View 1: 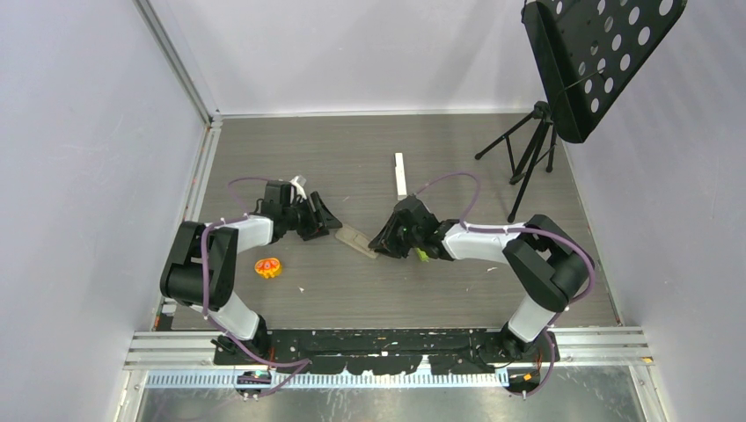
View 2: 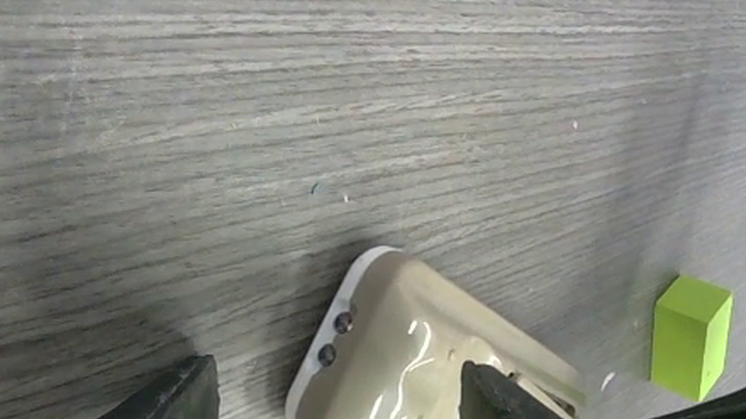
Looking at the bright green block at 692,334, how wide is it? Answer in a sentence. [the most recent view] A gripper closing on the bright green block at 692,334 needs an opening of about 3.3 cm.
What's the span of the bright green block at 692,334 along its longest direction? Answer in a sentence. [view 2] The estimated length of the bright green block at 692,334 is 5.5 cm.
